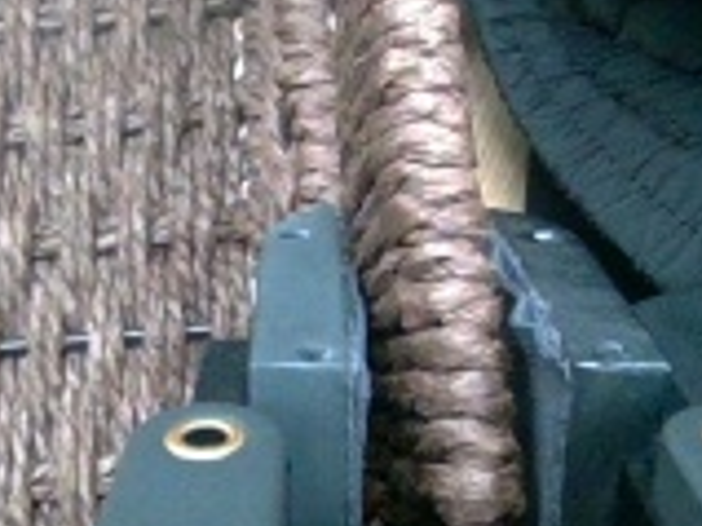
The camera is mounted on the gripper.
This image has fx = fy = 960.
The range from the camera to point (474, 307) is 3.5 in.
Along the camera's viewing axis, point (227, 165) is 8.0 in out.
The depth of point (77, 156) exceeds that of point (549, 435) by 4.7 in.
